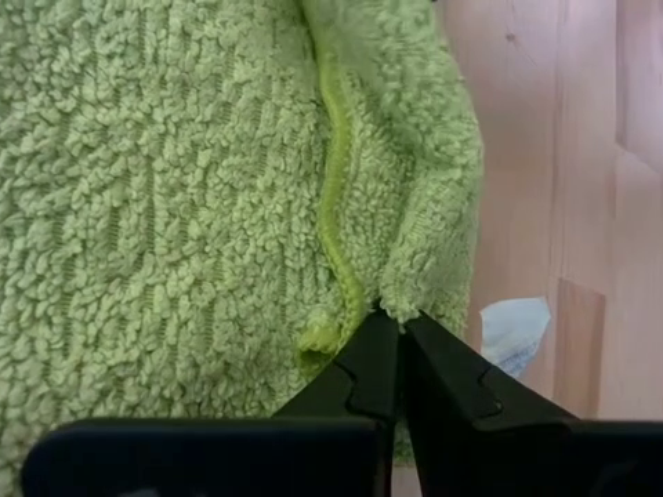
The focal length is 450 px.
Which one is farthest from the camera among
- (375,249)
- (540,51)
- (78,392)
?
(540,51)

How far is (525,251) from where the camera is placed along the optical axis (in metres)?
0.128

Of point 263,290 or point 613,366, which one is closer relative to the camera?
point 263,290

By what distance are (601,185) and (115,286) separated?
0.150m

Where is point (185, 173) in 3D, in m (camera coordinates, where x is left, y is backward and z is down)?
(0.029, -0.091, -0.015)

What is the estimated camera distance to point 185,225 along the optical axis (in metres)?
0.090

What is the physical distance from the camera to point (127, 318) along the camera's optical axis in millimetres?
84

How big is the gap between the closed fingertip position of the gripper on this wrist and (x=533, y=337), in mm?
45

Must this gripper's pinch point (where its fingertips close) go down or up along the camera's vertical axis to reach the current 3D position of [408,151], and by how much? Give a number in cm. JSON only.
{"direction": "up", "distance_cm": 4.4}

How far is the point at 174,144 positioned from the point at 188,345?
1.54 inches

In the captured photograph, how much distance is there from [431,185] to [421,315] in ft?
0.105

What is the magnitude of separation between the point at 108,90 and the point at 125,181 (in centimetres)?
1.7

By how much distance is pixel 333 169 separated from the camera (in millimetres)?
104

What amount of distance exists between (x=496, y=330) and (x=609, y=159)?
84 mm

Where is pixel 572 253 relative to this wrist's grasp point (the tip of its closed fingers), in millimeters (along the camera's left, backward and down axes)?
(-59, -28, -19)

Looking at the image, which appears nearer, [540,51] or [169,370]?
[169,370]

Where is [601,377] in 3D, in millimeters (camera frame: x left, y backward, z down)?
(-89, -139, 42)

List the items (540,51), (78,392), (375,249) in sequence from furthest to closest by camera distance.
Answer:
(540,51) > (375,249) > (78,392)

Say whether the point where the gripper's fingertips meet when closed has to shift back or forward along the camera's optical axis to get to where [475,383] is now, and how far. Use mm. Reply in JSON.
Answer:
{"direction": "back", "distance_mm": 41}

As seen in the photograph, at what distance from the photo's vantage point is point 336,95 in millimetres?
106

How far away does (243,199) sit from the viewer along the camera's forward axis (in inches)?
3.76

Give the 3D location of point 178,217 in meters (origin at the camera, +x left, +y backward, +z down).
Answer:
(0.030, -0.089, -0.006)

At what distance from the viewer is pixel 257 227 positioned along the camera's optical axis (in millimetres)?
96

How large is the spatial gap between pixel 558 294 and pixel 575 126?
0.058 meters

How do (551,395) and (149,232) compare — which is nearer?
(149,232)

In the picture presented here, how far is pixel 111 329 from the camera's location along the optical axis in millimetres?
83

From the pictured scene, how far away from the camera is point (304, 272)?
0.101 m
